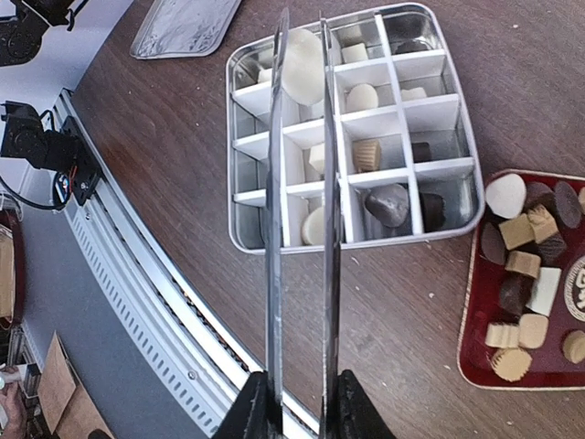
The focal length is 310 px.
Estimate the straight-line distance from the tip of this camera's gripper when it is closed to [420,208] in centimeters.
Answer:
15.1

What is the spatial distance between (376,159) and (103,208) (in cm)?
37.4

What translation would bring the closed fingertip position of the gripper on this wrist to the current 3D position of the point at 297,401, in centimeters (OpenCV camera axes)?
(-0.1, 11.8, 16.5)

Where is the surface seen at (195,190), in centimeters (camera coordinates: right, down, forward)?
(-10.9, -2.8, 32.0)

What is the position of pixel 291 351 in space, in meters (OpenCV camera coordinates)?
(-0.005, 0.122, 0.264)

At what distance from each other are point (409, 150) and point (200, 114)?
23.9cm

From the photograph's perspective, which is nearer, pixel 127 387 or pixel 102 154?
pixel 127 387

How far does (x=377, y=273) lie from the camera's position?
24.4cm

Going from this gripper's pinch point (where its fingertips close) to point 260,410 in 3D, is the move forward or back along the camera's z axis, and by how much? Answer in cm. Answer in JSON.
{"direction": "back", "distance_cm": 2.1}

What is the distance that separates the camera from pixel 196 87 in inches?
13.21

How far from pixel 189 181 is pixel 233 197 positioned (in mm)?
111

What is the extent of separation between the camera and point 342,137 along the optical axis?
212 millimetres

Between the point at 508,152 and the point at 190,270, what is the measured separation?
323mm

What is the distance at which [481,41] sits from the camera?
0.222 metres

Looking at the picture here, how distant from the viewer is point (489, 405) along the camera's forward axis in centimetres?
19.4

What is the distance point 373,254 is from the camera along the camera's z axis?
24.7cm

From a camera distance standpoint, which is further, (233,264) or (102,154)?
(102,154)

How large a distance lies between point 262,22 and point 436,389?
16.27 inches

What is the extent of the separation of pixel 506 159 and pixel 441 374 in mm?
184

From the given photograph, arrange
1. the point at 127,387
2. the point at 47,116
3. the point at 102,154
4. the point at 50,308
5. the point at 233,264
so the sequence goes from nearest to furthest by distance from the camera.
the point at 233,264 → the point at 127,387 → the point at 102,154 → the point at 50,308 → the point at 47,116

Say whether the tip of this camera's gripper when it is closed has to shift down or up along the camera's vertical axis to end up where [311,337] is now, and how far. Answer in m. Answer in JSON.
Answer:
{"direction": "down", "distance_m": 0.051}

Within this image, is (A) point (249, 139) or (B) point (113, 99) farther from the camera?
(B) point (113, 99)

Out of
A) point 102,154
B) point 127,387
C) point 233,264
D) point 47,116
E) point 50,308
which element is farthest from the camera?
point 47,116

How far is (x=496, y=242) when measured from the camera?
0.197 metres

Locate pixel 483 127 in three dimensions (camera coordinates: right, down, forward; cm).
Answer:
(15.6, -7.5, 22.0)

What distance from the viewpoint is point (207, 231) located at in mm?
308

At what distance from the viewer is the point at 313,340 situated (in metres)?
0.258
